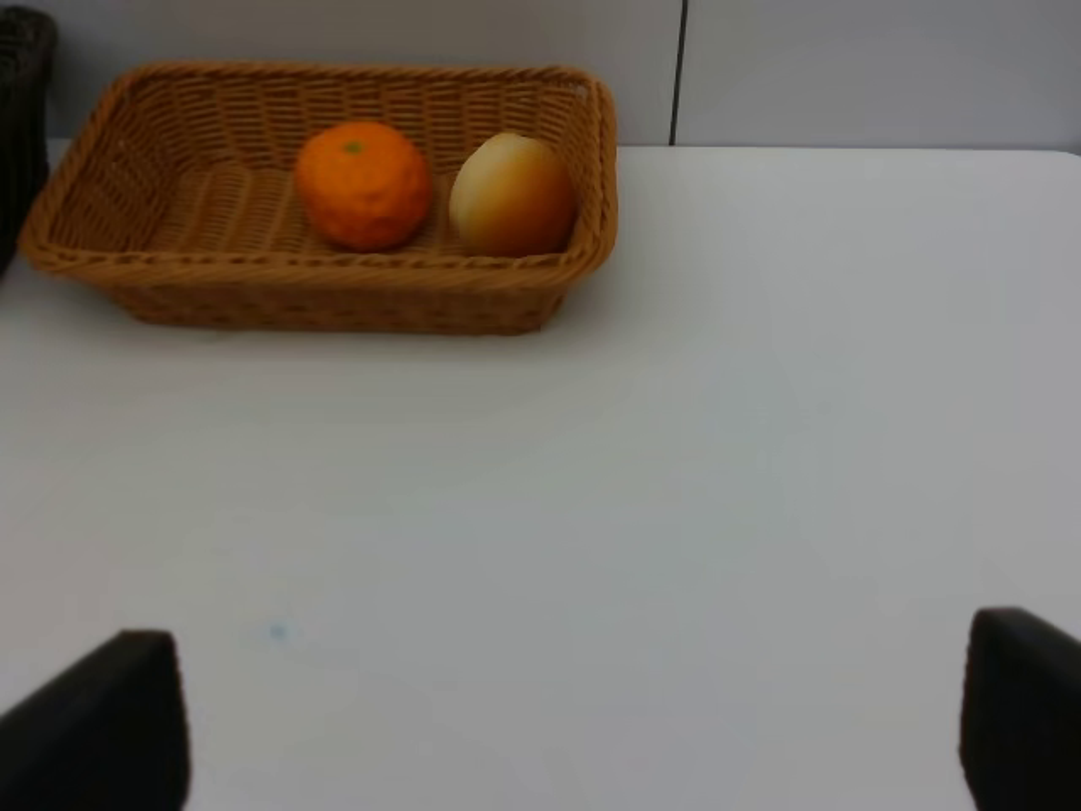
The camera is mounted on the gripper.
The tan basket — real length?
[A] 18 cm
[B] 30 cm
B
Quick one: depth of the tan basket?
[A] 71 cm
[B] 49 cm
B
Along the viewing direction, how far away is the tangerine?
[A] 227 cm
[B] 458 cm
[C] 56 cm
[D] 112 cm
C
